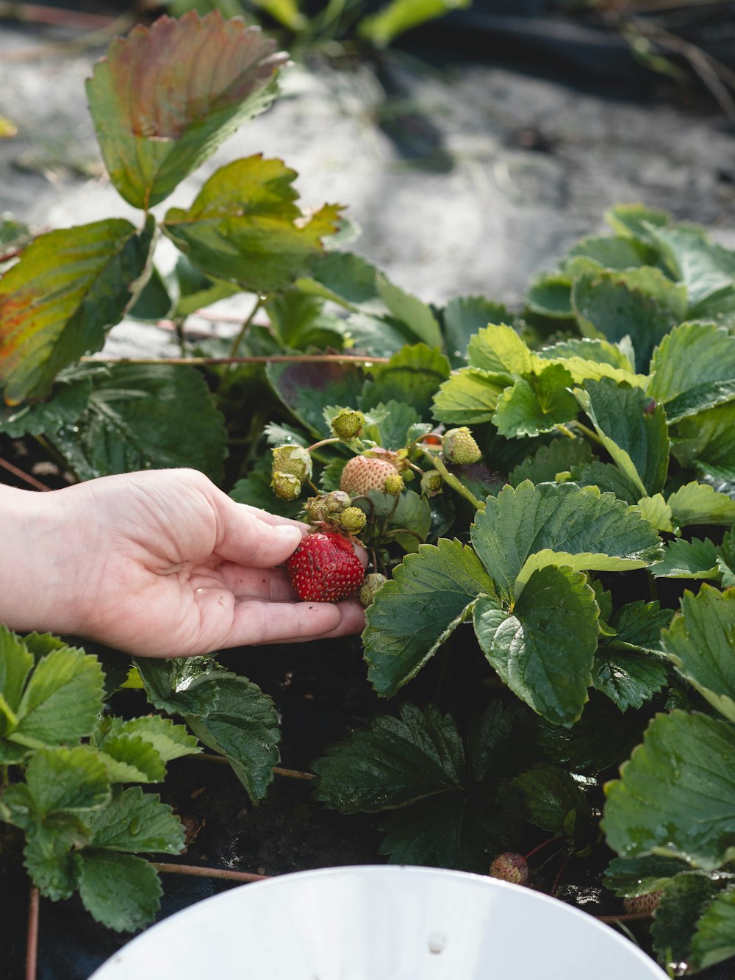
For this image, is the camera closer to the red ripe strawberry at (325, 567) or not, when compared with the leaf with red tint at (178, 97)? yes
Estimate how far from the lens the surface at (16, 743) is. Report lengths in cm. 48.7 centimetres
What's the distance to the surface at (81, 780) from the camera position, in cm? 48.0 centimetres
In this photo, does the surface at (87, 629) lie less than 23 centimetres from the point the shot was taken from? no
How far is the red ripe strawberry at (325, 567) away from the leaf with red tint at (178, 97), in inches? 9.0 inches
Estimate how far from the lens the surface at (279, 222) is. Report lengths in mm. 651 millimetres
